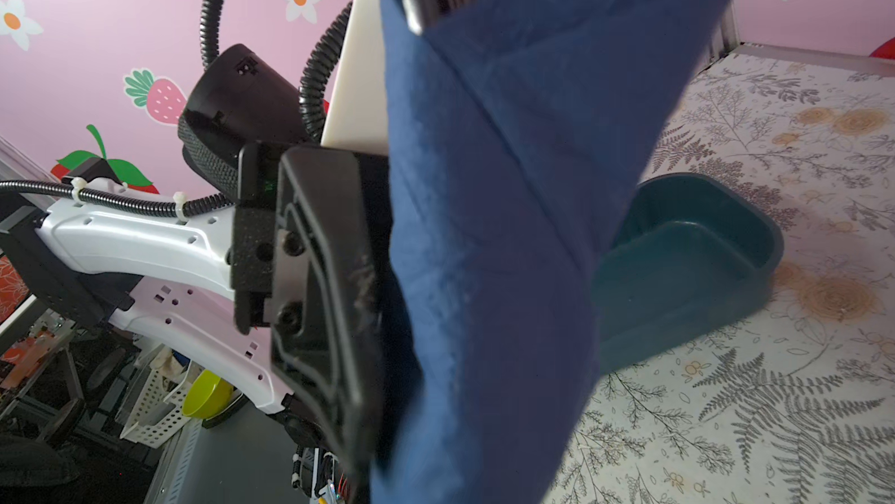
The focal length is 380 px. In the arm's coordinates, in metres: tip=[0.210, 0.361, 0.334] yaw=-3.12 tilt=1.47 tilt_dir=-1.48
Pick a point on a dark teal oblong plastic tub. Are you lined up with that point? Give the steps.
Dark teal oblong plastic tub: pixel (683, 279)
Going straight down, the gripper lands: below the picture
Gap right in the picture ≈ 0.170 m
Gap up in the picture ≈ 0.264 m
Picture right, in the arm's axes = (cos(yaw), sin(yaw)) = (cos(-3.12), sin(-3.12)) = (-1.000, -0.022)
Picture up, in the arm's axes = (-sin(yaw), cos(yaw)) = (0.022, -1.000)
Move = gap right · picture right + gap up · picture up = 0.170 · (-1.000, -0.022) + 0.264 · (0.022, -1.000) = (-0.164, -0.268) m
New position = tip + move = (0.210, 0.361) + (-0.164, -0.268) = (0.046, 0.093) m
Distance to move = √((-0.164)² + (-0.268)²) = 0.314 m
Lined up (within 0.02 m)? 0.314 ≥ 0.02, so no
